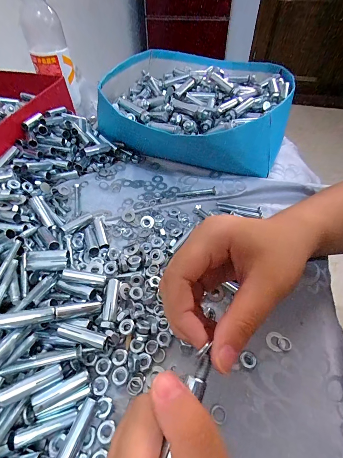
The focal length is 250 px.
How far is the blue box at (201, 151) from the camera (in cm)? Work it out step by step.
Endpoints: (97, 98), (287, 123)
Physical span ≈ 31.9 cm
Apparent span = sqrt((287 - 97)^2 + (123 - 98)^2) = 192 px
Depth = focal length * physical span / apparent span = 250 * 31.9 / 192 = 41.5 cm
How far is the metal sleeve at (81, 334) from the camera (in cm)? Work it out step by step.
Endpoints: (57, 328), (106, 343)
Physical span ≈ 4.1 cm
Apparent span = sqrt((106 - 57)^2 + (343 - 328)^2) = 51 px
Depth = focal length * physical span / apparent span = 250 * 4.1 / 51 = 20.1 cm
